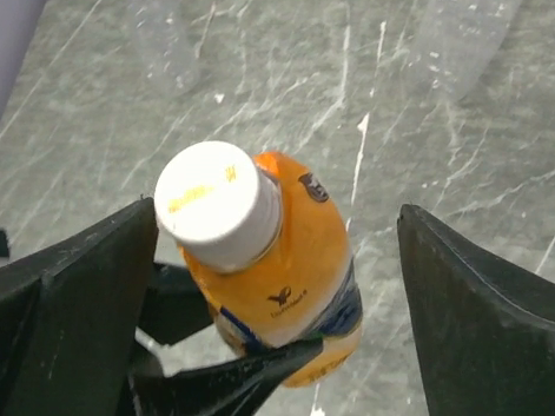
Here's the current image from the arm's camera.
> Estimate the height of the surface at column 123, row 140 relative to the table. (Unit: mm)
0 mm.
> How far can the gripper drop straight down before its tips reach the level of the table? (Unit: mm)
372 mm.
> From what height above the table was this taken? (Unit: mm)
512 mm.
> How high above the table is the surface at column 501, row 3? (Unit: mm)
34 mm.
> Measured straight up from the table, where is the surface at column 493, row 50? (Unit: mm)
27 mm.
